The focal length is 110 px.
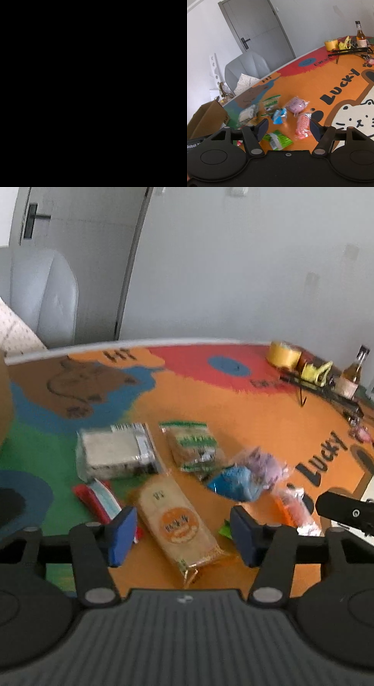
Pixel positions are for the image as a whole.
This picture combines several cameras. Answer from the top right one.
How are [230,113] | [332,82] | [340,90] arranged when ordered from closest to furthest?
[340,90] → [332,82] → [230,113]

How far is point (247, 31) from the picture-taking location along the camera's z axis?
1.596 meters

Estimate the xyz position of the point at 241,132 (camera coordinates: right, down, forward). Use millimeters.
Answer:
(-34, 34, 85)

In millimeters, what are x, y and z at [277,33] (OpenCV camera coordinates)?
(-73, -1096, 1776)

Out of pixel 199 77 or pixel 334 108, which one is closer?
pixel 334 108

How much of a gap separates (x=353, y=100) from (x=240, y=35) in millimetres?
1925

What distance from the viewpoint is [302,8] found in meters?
0.977

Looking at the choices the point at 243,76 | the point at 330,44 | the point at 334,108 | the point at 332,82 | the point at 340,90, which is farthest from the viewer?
the point at 243,76

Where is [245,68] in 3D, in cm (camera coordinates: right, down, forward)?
(-37.5, -26.7, 108.6)

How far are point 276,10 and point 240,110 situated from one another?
6.141ft

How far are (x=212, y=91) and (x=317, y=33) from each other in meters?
1.727

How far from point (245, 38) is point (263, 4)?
752 millimetres

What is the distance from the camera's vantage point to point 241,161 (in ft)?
0.151

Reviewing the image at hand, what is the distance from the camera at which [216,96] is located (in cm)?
166.7

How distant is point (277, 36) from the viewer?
179.7 centimetres

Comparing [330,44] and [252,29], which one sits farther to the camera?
[252,29]

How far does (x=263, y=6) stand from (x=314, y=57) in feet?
5.866

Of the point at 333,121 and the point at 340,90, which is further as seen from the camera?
the point at 340,90

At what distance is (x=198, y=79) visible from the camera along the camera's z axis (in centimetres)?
158.0

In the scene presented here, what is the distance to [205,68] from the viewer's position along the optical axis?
156.8 cm

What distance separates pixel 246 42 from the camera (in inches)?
65.88

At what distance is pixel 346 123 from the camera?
17.6 centimetres

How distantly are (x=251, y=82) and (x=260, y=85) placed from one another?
566 millimetres
